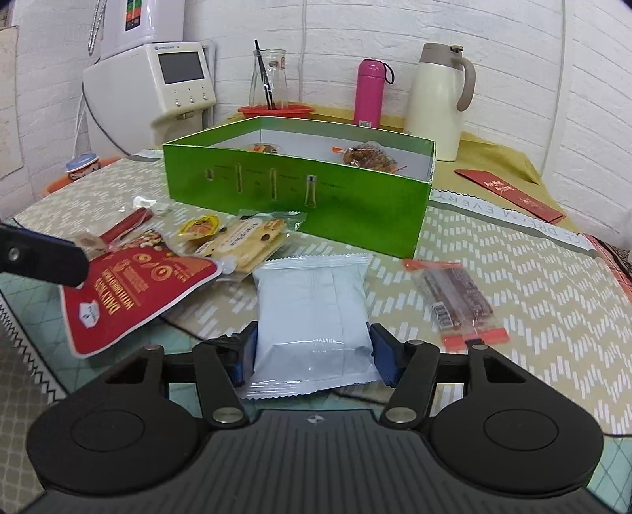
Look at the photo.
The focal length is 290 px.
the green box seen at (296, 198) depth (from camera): 25 cm
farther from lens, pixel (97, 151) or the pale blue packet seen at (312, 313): Pixel (97, 151)
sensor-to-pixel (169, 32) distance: 58 cm
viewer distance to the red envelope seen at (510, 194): 42 cm
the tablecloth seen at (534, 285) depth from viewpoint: 22 cm
